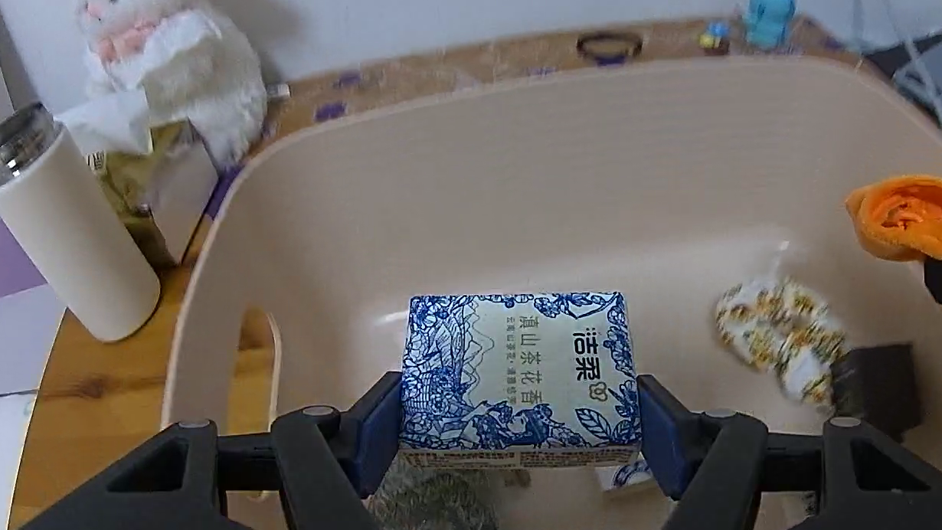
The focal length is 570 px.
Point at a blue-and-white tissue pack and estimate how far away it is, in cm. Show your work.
Location: (519, 371)
Edges: (402, 383), (636, 378)
Apparent span = √((636 - 402)² + (383 - 378)²) = 234 px
Real span ≈ 6.0 cm
Distance = focal length × real span / apparent span = 570 × 6.0 / 234 = 14.6 cm
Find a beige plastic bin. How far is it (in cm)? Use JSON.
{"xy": [675, 148], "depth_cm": 26.3}
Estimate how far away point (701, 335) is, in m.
0.273
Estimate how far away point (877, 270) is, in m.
0.248
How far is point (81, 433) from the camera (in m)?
0.255
